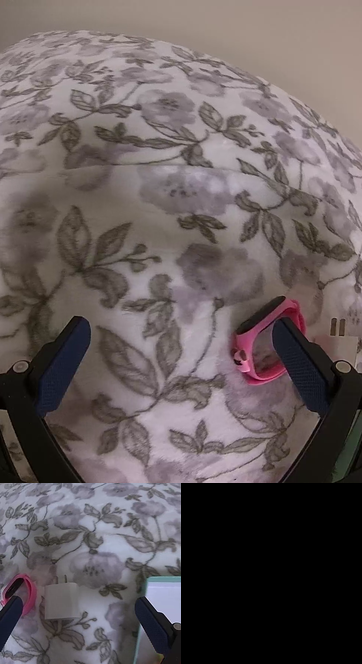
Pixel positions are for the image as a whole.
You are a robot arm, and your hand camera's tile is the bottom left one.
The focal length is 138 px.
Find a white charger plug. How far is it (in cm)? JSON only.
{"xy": [61, 602], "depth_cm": 15.1}
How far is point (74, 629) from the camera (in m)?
0.156
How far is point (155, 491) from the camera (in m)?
0.243
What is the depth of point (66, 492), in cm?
29.0
